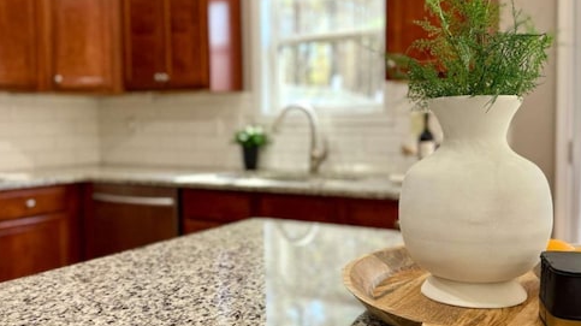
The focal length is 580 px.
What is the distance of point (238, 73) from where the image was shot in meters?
3.63

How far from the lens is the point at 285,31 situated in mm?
3627

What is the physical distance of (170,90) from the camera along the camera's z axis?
11.9 feet

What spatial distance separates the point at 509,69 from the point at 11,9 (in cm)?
325

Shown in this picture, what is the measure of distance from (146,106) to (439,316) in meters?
3.57

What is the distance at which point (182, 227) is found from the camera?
3183 millimetres

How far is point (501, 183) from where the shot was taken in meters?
0.78

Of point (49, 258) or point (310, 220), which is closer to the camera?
point (310, 220)

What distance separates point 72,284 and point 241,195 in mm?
1893

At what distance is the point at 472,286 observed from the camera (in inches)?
32.5

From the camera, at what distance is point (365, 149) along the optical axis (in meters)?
3.31

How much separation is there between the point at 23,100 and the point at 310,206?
217 cm

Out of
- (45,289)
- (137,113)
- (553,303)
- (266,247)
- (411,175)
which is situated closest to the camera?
(553,303)

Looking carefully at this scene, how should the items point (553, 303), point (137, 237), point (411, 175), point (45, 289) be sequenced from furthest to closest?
point (137, 237), point (45, 289), point (411, 175), point (553, 303)

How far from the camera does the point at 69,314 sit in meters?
0.90

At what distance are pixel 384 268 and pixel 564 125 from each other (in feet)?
6.91

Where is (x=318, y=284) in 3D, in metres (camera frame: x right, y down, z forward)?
(0.05, 0.22, 1.06)

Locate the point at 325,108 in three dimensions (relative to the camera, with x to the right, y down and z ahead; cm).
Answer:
(21, -32, 346)

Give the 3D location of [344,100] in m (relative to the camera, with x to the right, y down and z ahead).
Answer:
(0.32, -0.37, 3.45)

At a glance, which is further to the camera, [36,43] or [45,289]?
[36,43]

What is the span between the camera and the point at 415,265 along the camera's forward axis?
3.52ft

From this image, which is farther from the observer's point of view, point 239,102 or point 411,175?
point 239,102

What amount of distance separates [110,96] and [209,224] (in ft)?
5.48
